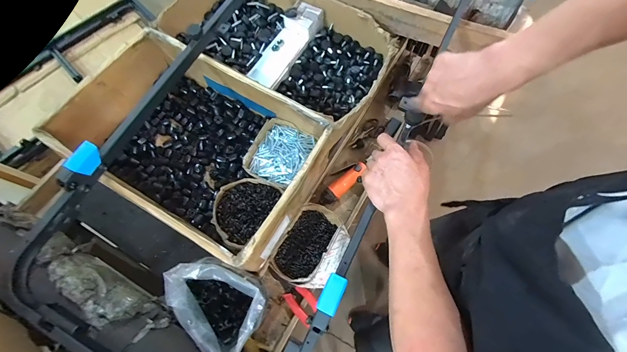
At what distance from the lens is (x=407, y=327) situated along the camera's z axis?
0.33 metres

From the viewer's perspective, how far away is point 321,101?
2.656 feet

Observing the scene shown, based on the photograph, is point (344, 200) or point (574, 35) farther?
point (344, 200)

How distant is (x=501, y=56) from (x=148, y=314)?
0.65 meters

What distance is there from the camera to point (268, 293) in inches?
27.24

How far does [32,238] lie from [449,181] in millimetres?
1496

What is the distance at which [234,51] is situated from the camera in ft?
2.76

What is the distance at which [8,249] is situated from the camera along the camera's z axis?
49.6 centimetres

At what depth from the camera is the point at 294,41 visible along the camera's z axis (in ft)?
2.66

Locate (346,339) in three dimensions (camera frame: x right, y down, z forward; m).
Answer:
(0.139, 0.687, 1.223)

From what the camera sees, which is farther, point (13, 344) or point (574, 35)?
point (13, 344)

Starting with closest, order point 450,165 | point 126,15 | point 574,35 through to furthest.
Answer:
point 574,35
point 450,165
point 126,15

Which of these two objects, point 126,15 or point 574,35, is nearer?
point 574,35

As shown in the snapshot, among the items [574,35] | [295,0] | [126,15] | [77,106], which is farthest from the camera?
[126,15]

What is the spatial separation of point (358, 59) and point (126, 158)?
66.7 centimetres

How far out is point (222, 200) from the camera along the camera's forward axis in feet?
2.15

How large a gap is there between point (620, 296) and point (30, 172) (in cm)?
190.6

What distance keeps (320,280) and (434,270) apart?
1.014ft

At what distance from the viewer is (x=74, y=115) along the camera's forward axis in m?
0.64

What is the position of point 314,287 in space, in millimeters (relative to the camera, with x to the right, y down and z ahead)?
(2, 242, 633)

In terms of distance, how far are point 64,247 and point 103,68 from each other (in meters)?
0.39

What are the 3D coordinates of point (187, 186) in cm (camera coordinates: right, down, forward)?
(-31.0, 2.7, 71.9)

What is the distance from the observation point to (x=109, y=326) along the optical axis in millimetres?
459
